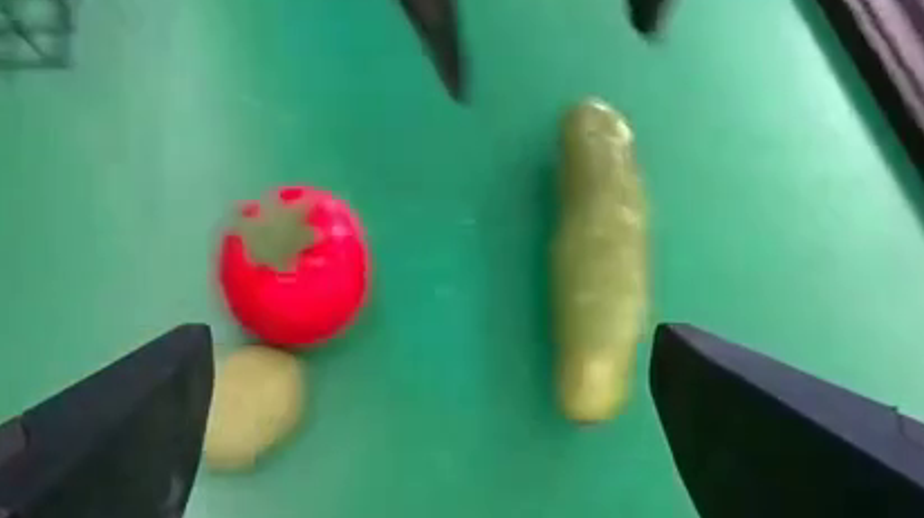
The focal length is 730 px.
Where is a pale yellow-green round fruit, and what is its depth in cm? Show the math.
Pixel: (259, 398)
Opposite edges: (246, 470), (267, 349)
Size in the image = √((267 - 246)² + (470 - 349)²) = 123 px
Physical size ≈ 5.0 cm
Depth = focal length × physical size / size in the image = 730 × 5.0 / 123 = 29.7 cm
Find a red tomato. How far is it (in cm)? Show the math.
Pixel: (292, 270)
Opposite edges: (293, 187), (293, 346)
Size in the image = 346 - 187 = 159 px
Physical size ≈ 7.0 cm
Depth = focal length × physical size / size in the image = 730 × 7.0 / 159 = 32.1 cm
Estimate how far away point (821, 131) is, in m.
0.433
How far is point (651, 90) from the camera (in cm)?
43.8
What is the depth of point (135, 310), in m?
0.359
